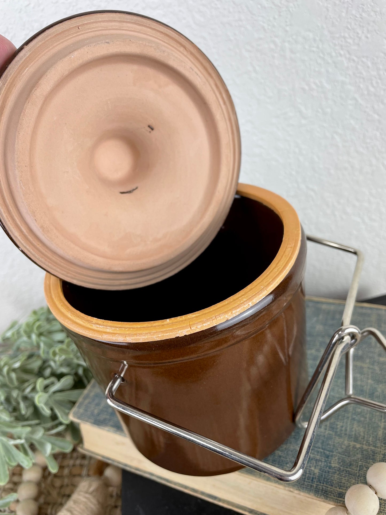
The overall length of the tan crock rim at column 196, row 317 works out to 123 mm.
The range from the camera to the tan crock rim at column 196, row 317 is 267 mm.
